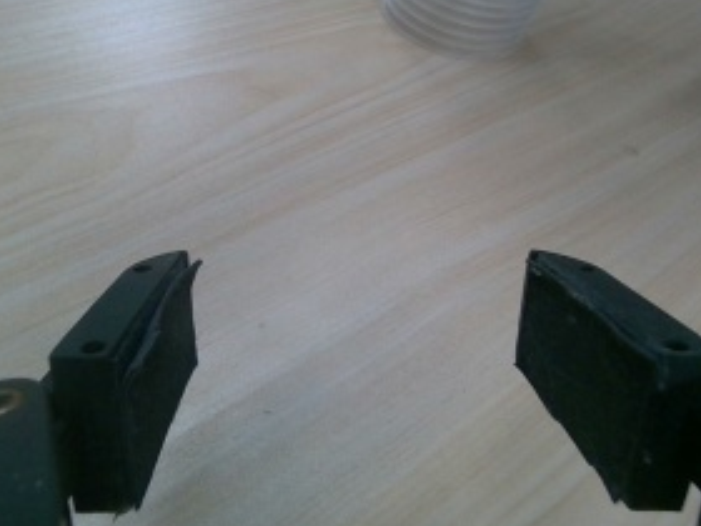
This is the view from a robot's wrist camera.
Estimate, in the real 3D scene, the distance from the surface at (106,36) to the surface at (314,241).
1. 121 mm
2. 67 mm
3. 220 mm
1.
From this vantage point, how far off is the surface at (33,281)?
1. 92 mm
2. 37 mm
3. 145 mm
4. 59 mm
3.
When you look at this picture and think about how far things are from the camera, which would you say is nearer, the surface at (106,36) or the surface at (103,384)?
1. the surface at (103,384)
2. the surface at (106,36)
1.
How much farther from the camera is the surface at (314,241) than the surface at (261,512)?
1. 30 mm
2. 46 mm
2.
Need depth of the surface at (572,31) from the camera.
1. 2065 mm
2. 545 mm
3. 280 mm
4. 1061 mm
3.
